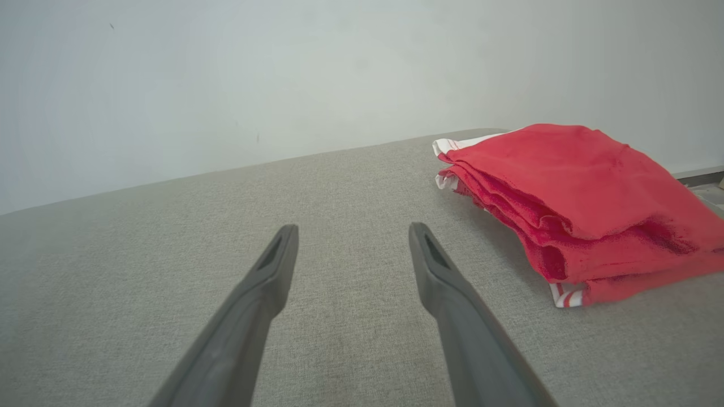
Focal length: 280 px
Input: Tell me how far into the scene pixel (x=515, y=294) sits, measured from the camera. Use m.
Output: 0.200
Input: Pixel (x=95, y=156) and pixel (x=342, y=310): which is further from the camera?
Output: pixel (x=95, y=156)
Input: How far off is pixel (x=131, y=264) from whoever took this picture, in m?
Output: 0.262
